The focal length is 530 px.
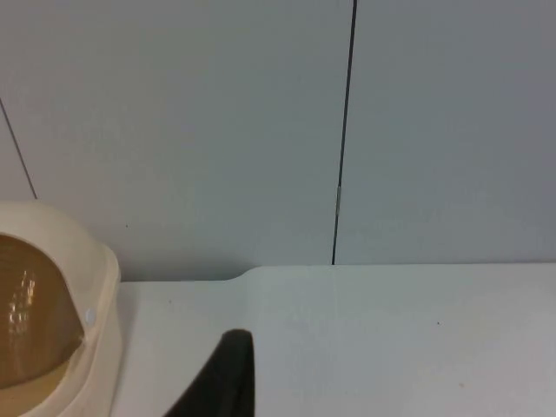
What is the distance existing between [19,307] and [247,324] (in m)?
0.292

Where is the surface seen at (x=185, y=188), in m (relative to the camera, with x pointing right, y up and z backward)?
(-0.117, 0.046, -0.673)

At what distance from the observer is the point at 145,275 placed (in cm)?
78.5

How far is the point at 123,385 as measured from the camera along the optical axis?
0.623 m

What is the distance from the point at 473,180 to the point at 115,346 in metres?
0.477

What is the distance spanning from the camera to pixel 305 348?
0.660 meters

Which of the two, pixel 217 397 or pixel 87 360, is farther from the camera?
pixel 87 360

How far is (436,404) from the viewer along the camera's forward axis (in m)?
0.598

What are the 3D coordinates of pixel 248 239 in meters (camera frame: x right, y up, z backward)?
(-0.041, -0.022, -0.737)

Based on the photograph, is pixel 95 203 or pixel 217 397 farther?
pixel 95 203

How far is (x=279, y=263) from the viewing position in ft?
2.532

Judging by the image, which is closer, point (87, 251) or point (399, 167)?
point (87, 251)

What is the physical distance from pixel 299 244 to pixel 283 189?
10.3 cm

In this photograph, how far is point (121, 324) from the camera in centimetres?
69.2

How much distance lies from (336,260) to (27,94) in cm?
44.9

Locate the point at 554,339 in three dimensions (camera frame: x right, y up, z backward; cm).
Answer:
(34.7, -14.4, -66.8)

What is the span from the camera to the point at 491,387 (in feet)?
2.018

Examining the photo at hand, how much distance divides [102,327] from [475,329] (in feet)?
1.492

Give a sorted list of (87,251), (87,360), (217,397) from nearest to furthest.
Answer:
1. (217,397)
2. (87,360)
3. (87,251)

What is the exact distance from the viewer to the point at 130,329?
687mm

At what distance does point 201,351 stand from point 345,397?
18.4 cm

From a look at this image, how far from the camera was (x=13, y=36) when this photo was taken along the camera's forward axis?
53.9 cm

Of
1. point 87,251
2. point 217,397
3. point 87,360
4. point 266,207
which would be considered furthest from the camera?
point 266,207
